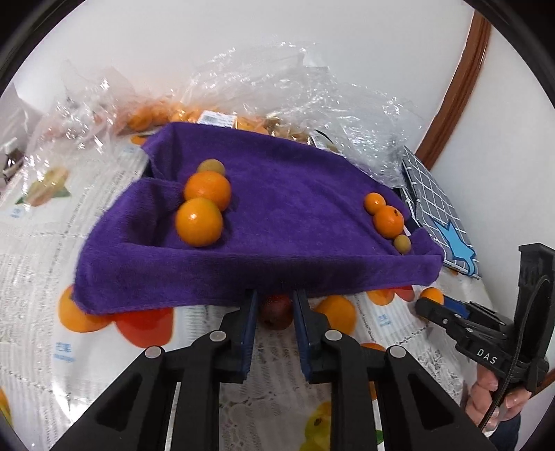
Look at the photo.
which nearer the spot at pixel (267, 403) vs the spot at pixel (322, 361): spot at pixel (322, 361)
the spot at pixel (119, 269) or the spot at pixel (394, 325) nearer camera: spot at pixel (119, 269)
the spot at pixel (153, 175) camera depth (millimetres): 153
